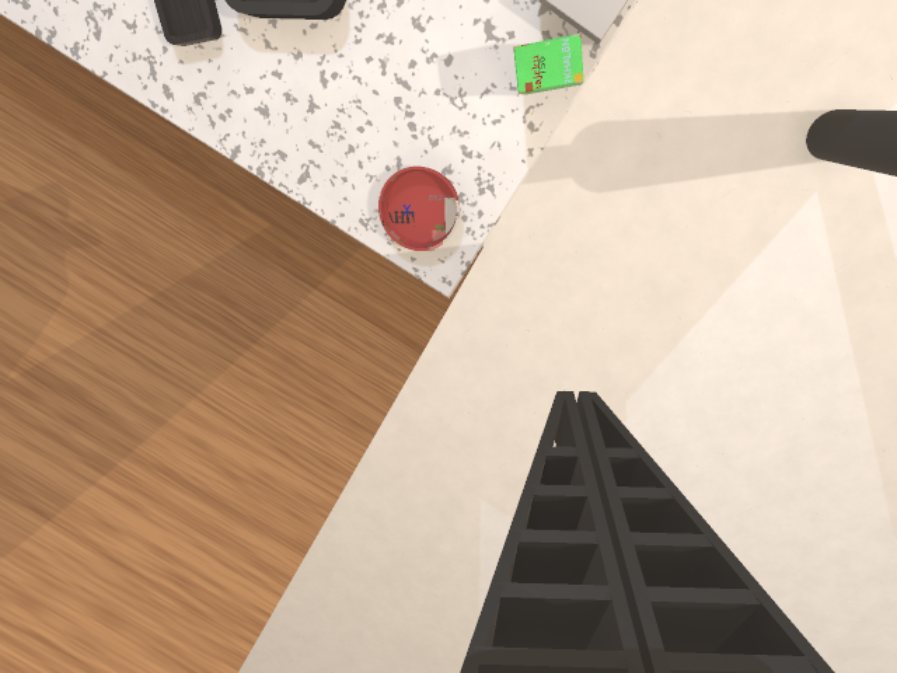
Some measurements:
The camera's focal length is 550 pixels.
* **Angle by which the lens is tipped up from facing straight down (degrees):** 26
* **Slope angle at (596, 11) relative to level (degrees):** 0
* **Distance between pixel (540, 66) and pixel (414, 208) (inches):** 6.6
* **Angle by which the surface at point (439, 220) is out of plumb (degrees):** 90
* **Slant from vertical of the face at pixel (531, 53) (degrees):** 90
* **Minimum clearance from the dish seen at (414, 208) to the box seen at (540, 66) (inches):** 3.5
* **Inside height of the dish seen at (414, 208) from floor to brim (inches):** 0.5
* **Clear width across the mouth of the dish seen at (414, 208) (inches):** 2.7
